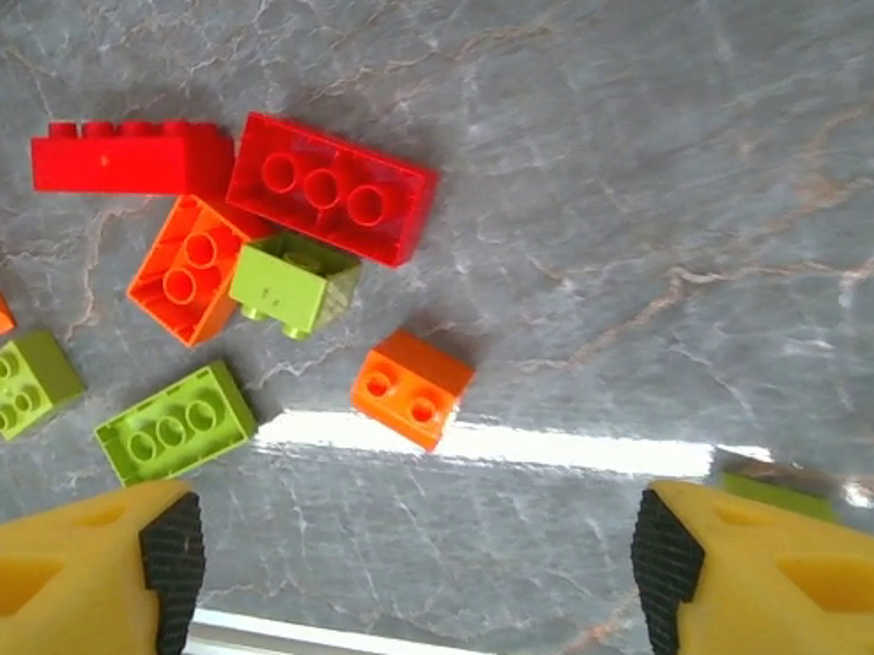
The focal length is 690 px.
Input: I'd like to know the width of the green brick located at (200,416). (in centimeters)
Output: 3.2
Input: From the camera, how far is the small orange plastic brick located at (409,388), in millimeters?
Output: 216
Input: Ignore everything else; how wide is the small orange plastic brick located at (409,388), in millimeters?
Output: 32
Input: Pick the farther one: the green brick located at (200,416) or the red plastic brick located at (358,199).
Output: green brick
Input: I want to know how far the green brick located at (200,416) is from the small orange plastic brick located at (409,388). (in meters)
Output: 0.097
